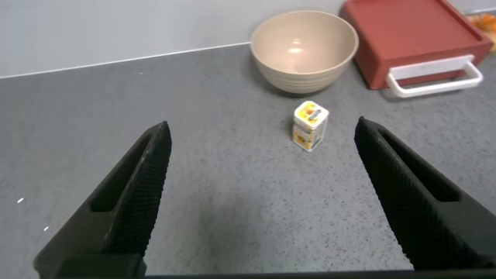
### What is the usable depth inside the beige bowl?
8.3cm.

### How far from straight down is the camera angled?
34 deg.

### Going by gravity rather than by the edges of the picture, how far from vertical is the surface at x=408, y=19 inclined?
89 deg.

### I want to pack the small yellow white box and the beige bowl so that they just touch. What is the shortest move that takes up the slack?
4.7cm.

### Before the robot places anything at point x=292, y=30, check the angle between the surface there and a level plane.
58 deg.

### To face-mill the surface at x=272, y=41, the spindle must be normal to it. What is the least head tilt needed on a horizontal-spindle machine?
31 deg.

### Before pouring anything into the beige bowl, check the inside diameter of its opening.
19.0cm.

